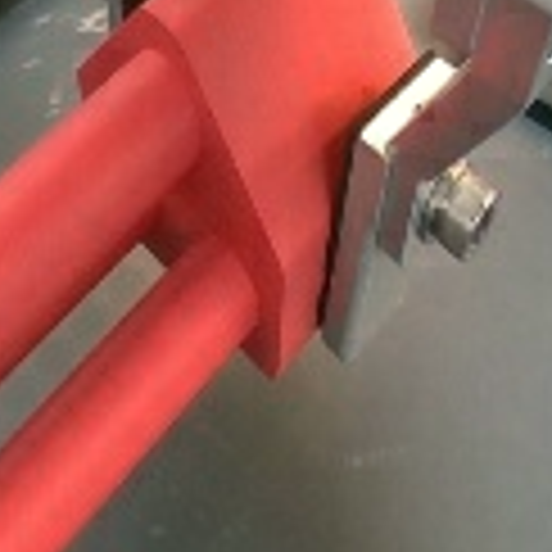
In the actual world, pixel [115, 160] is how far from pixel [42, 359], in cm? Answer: About 9.4 centimeters apart.
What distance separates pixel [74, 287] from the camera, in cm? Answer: I'd say 10.8 centimeters.
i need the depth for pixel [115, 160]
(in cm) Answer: It's about 10.9 centimeters away.
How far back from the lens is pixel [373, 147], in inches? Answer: 4.4 inches.
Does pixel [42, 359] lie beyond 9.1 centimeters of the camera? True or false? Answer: True
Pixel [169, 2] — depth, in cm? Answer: 11.4 centimeters from the camera.
